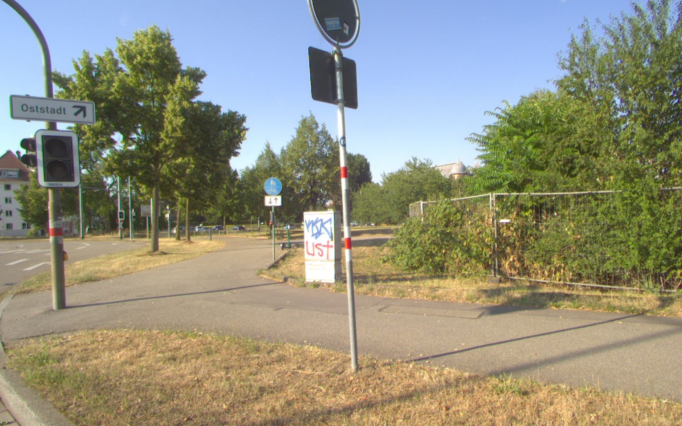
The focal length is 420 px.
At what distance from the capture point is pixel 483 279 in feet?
30.9

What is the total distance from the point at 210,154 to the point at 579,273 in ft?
48.8

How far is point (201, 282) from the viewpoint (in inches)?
409

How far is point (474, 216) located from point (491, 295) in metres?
2.95

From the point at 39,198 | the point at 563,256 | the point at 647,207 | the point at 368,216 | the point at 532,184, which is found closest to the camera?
the point at 647,207

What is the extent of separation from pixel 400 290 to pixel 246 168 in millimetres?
37054

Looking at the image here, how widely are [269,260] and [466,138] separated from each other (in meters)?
7.74

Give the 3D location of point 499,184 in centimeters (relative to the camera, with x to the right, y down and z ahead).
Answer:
(400, -68, 1046)

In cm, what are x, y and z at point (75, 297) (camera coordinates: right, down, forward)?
(-568, 174, 916)

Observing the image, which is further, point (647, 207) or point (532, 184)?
point (532, 184)

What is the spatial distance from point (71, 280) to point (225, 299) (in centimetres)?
602

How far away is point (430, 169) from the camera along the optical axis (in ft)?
212

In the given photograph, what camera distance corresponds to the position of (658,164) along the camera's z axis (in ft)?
23.4

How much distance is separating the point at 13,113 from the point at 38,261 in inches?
546

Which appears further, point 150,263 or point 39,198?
point 39,198

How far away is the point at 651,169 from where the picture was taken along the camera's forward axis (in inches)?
289

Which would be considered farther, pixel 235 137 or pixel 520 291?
pixel 235 137

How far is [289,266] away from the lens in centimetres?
1305

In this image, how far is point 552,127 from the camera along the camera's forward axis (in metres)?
9.58

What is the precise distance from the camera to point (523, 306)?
6347 mm

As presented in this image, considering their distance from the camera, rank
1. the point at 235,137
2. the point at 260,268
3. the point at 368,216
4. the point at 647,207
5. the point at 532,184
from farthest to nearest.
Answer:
the point at 368,216 → the point at 235,137 → the point at 260,268 → the point at 532,184 → the point at 647,207

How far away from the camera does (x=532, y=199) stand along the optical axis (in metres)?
8.82

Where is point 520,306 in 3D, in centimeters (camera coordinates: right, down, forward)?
(280, 140, 637)
